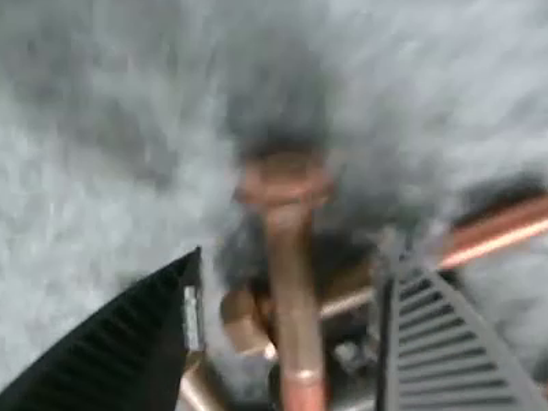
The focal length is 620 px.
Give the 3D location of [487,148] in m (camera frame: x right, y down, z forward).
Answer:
(0.043, -0.012, 0.130)

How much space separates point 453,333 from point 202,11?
7.2cm

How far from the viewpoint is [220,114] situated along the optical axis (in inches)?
4.96

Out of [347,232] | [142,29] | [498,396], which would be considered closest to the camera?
[498,396]

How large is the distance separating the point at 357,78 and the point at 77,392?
77 mm

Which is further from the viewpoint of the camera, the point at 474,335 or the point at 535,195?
the point at 535,195

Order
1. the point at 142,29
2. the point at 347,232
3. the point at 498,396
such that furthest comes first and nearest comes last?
the point at 347,232, the point at 142,29, the point at 498,396

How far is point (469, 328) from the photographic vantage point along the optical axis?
0.10 metres

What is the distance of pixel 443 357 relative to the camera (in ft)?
0.30

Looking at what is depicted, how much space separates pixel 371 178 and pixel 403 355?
0.05m

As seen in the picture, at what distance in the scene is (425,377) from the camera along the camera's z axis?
0.09m

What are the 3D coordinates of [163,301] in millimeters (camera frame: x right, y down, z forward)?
(-21, 18, 117)

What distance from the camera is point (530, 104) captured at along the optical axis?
0.13m

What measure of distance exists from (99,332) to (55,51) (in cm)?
5.7

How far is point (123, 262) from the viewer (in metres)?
0.14

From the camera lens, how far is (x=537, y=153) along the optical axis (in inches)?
5.14

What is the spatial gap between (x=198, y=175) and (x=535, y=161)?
7.0 cm

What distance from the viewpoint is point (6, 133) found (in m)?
0.13

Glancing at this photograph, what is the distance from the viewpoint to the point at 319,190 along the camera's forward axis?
4.85 inches

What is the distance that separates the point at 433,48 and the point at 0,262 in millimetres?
108

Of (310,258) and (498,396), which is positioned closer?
(498,396)

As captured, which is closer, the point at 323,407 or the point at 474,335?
the point at 474,335

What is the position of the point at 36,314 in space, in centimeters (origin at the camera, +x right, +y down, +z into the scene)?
(-5.9, 2.7, 15.1)
